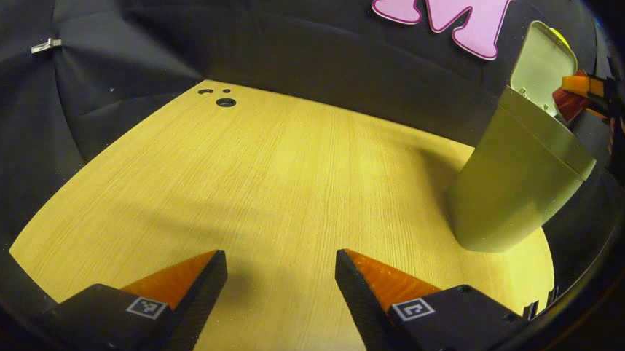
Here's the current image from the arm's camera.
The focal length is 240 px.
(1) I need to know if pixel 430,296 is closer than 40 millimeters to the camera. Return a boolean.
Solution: False
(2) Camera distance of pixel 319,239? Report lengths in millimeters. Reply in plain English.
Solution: It's roughly 321 millimeters from the lens.
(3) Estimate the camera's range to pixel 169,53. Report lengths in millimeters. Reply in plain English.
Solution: Depth: 508 millimeters.
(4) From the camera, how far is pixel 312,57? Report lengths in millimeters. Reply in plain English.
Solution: Close to 523 millimeters.
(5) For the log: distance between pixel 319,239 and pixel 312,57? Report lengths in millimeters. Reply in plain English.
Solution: About 487 millimeters apart.
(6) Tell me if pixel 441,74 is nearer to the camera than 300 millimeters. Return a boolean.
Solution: False
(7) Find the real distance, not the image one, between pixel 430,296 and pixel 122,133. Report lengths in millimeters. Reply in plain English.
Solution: I get 865 millimeters.
